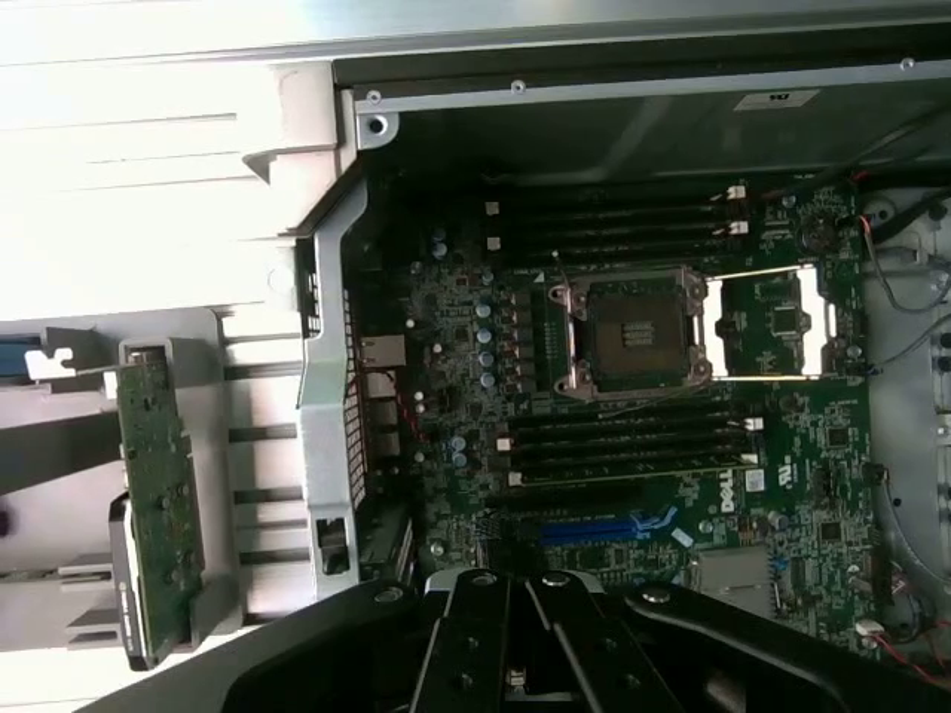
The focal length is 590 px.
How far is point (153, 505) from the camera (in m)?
0.304
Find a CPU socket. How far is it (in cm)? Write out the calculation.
Position in the image: (632, 323)
Endpoints: (566, 339), (702, 330)
Size in the image = √((702 − 566)² + (339 − 330)²) = 136 px
Physical size ≈ 8.2 cm
Distance = focal length × physical size / size in the image = 590 × 8.2 / 136 = 35.6 cm
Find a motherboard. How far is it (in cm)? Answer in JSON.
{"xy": [615, 389], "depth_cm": 35.4}
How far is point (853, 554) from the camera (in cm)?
36.2
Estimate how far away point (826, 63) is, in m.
0.205
